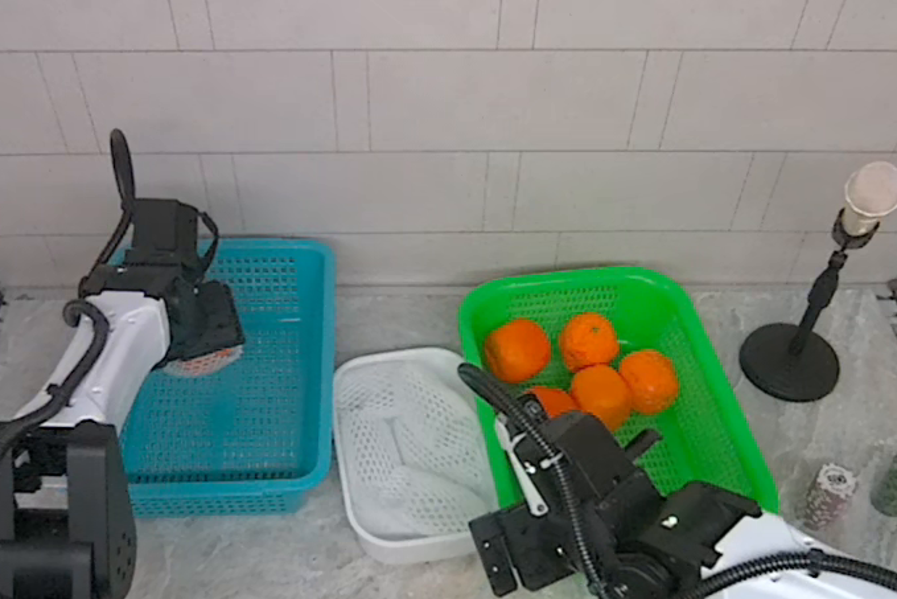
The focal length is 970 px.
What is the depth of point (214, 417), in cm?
109.8
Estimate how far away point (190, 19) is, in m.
0.982
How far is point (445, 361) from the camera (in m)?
1.096
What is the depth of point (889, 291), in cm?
125.3
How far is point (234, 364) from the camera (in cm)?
103.1
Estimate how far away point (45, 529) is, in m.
0.636
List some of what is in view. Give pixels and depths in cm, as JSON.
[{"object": "netted orange front corner", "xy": [651, 380], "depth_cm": 106.1}, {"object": "black stand with bulb", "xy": [790, 362], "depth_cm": 114.1}]
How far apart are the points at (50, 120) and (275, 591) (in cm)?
56.8
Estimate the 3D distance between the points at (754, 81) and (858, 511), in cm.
46.5
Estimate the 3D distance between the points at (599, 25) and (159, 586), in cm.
71.8
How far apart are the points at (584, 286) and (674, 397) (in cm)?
16.4
